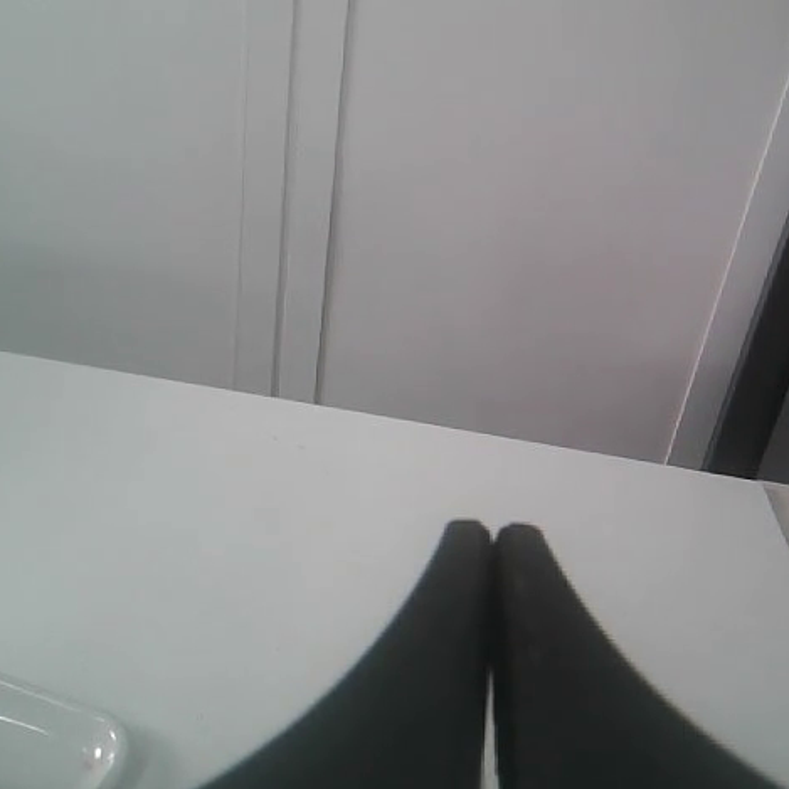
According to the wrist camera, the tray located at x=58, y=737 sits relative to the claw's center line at 262 millimeters down.
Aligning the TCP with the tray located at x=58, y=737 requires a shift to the left.
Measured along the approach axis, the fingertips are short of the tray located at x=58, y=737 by 241 millimeters.
